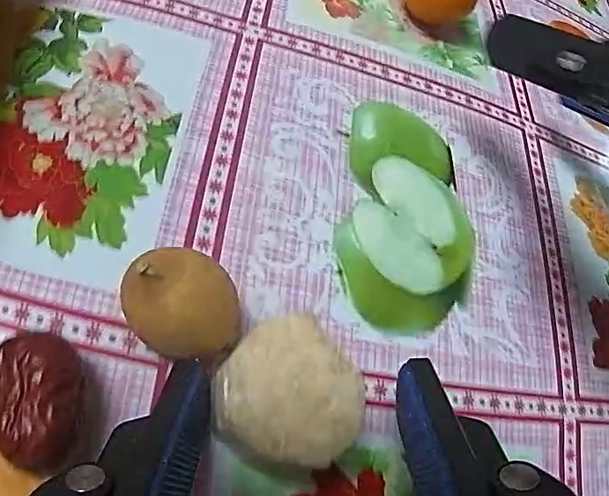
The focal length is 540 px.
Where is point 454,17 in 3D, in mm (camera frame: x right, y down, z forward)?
(65, -99, 213)

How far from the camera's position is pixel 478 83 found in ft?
0.720

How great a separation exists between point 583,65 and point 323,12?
11.5 centimetres

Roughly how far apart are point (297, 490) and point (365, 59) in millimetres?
155

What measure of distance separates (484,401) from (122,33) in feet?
0.542

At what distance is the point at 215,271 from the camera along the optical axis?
118mm

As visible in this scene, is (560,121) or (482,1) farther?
(482,1)

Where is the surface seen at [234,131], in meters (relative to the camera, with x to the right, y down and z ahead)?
(-0.022, -0.036, 0.165)

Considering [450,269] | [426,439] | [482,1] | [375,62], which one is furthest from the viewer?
[482,1]

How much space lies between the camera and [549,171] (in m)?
0.210

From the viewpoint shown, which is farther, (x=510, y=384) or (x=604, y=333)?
(x=604, y=333)

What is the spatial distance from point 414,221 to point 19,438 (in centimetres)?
13.1

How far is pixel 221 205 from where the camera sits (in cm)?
15.3

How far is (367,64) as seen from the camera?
0.658ft

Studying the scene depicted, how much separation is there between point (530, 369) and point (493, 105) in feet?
0.374

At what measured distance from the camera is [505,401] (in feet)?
0.501

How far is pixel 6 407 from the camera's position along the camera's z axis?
0.096m

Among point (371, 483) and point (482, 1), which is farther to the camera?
point (482, 1)

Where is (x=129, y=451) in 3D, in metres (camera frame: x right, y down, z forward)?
(-0.030, 0.035, 0.085)

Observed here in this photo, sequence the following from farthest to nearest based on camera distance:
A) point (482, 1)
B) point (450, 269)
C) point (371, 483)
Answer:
point (482, 1)
point (450, 269)
point (371, 483)

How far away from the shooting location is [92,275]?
130 millimetres

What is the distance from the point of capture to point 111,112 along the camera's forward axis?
6.03 inches

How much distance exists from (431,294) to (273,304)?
50mm
